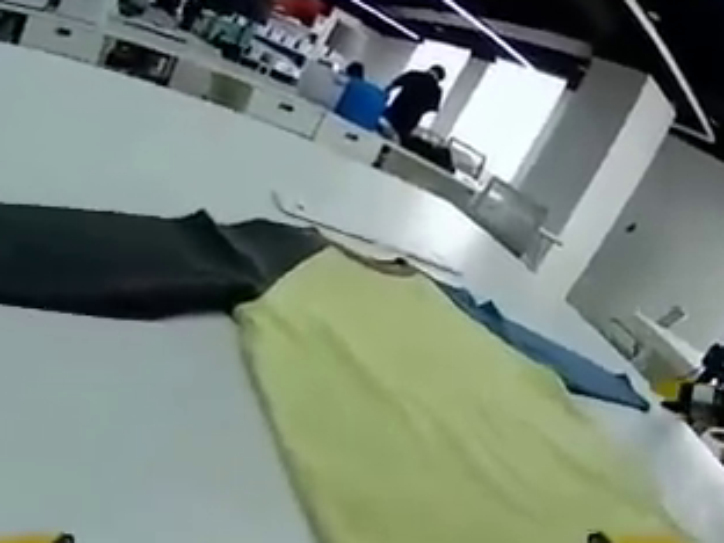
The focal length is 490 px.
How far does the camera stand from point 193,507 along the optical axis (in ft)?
0.527

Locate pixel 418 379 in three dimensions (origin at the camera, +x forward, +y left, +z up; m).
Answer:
(0.332, -0.040, -0.074)

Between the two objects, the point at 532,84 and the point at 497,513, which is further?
the point at 532,84

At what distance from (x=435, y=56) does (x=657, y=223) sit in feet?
13.269

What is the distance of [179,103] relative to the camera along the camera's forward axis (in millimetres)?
849

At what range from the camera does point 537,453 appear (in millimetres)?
327

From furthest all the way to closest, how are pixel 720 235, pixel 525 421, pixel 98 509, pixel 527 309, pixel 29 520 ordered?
1. pixel 720 235
2. pixel 527 309
3. pixel 525 421
4. pixel 98 509
5. pixel 29 520

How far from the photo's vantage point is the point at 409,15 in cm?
644.8

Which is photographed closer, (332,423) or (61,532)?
(61,532)

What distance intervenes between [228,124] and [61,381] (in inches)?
30.35

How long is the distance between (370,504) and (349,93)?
2.733 m

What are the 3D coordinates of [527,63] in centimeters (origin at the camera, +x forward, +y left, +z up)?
(557.9, -211.4, 267.5)

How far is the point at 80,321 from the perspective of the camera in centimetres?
21.6

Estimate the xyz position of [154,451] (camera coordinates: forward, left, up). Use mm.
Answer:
(174, 83, -71)

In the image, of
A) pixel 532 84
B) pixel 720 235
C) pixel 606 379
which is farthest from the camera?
pixel 532 84

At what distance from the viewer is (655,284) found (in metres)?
4.378

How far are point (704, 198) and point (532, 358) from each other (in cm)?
504.6

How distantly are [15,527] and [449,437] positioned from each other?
9.62 inches

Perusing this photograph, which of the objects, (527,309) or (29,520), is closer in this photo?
(29,520)

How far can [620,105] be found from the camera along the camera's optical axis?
3.850m

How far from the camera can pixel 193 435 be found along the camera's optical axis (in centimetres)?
19.4

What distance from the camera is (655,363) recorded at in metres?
2.188

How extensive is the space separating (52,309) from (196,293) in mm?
94
